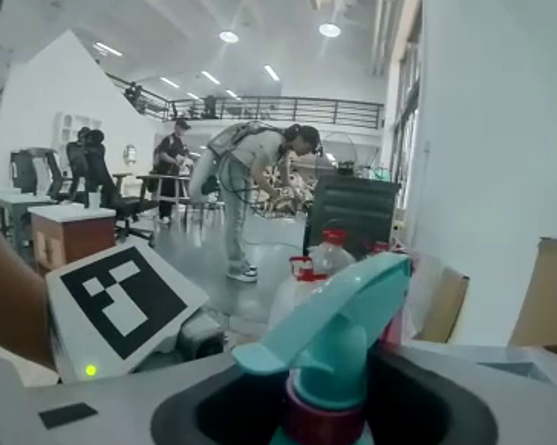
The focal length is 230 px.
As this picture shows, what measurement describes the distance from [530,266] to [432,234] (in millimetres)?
882

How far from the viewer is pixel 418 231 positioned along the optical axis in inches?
59.57

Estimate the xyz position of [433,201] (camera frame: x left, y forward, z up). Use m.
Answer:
(-0.988, 1.263, 0.144)

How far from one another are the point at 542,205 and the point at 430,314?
2.488 ft

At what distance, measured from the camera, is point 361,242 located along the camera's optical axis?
1.25 m

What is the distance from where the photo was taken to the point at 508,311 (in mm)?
444

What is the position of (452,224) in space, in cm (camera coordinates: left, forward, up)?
(-86.9, 95.6, -0.6)

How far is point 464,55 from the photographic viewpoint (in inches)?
33.27

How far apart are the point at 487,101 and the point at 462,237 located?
62.1 centimetres

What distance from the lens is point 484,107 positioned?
2.253 ft

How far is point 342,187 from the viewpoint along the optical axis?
4.253ft

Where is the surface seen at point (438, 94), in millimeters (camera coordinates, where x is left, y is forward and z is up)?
(-1116, 1288, 958)

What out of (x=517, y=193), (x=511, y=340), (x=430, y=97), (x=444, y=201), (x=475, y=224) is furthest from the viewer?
(x=430, y=97)

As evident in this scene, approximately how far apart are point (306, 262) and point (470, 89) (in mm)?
1193

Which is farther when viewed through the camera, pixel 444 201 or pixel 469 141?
pixel 444 201

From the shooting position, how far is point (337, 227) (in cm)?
131.0

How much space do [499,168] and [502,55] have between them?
476mm

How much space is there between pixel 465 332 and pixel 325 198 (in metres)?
1.00

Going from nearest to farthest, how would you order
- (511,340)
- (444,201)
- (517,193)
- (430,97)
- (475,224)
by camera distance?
1. (511,340)
2. (517,193)
3. (475,224)
4. (444,201)
5. (430,97)

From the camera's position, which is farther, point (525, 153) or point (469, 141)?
point (469, 141)

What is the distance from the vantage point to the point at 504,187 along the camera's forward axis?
551mm

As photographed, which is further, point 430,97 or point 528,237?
point 430,97

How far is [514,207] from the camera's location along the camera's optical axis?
488 millimetres
